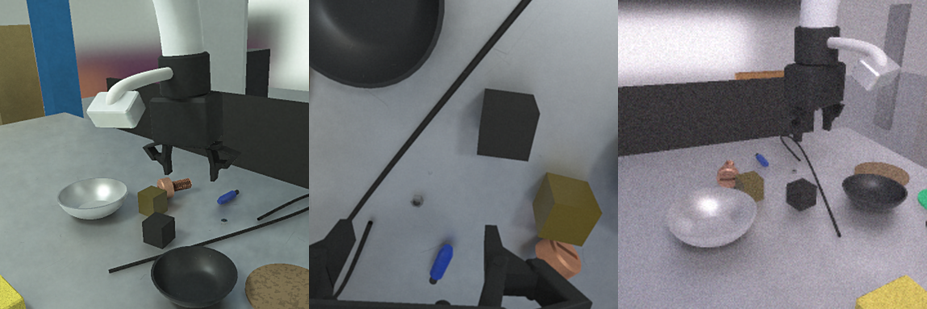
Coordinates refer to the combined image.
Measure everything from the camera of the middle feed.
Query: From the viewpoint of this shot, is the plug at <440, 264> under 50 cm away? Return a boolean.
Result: True
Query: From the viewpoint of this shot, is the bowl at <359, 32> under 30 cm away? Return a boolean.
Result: True
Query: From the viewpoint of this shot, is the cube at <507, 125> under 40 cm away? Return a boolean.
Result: True
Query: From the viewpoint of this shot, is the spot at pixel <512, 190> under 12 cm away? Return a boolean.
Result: False
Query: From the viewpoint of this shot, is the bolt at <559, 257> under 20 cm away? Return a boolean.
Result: False
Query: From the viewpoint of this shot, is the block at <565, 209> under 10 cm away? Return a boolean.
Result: False
